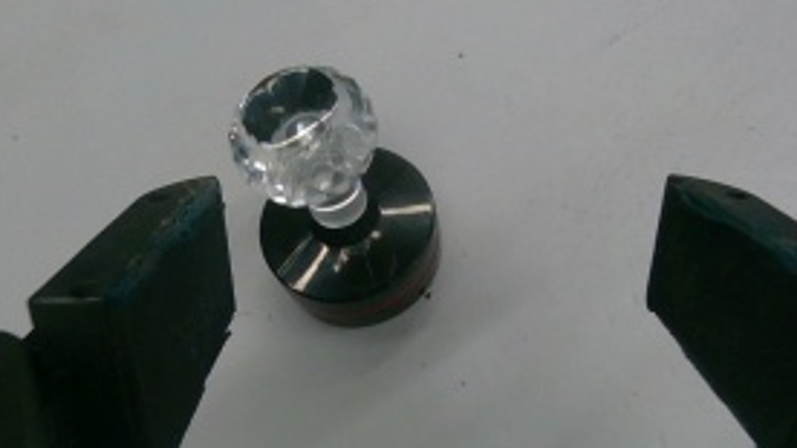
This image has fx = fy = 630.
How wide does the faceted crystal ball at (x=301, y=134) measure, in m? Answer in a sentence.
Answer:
The breadth of the faceted crystal ball at (x=301, y=134) is about 0.032m.
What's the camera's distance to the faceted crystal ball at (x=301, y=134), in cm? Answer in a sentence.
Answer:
Along the camera's viewing axis, the faceted crystal ball at (x=301, y=134) is 13.8cm out.
